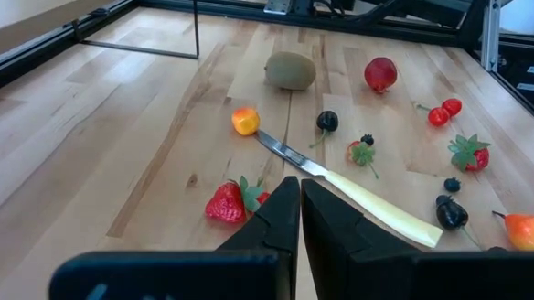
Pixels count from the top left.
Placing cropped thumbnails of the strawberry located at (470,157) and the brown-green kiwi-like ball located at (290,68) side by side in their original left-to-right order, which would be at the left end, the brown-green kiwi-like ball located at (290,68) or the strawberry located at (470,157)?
the brown-green kiwi-like ball
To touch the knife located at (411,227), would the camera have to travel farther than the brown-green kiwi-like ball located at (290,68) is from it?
no
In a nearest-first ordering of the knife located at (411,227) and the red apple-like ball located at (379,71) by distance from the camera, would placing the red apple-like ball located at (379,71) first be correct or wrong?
wrong
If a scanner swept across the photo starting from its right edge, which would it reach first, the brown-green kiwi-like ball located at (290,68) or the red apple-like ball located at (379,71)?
the red apple-like ball
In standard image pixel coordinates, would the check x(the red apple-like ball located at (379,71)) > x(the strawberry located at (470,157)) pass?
no
